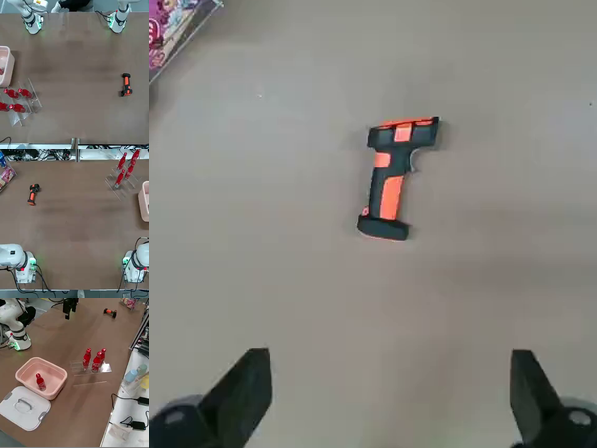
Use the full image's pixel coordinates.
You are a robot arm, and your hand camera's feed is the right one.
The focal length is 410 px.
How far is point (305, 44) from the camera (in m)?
0.60
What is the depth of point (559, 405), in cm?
10.5
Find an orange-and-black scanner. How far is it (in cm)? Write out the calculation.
Location: (393, 176)
Opposite edges: (373, 235), (406, 120)
Size in pixels = sqrt((406 - 373)**2 + (235 - 120)**2) = 120 px
Physical size ~ 17.8 cm
Distance = focal length * physical size / size in pixels = 410 * 17.8 / 120 = 60.8 cm
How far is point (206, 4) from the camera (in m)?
0.58
